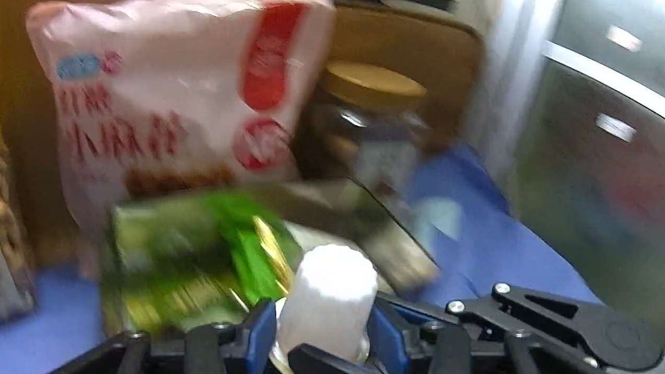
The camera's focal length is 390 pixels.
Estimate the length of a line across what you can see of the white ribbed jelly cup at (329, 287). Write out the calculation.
Physical size ≈ 4.1 cm
Opposite edges: (320, 348), (336, 243)
Size in pixels = √((336 - 320)² + (348 - 243)²) = 106 px
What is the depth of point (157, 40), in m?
0.230
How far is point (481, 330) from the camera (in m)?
0.150
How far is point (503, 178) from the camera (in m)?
0.551
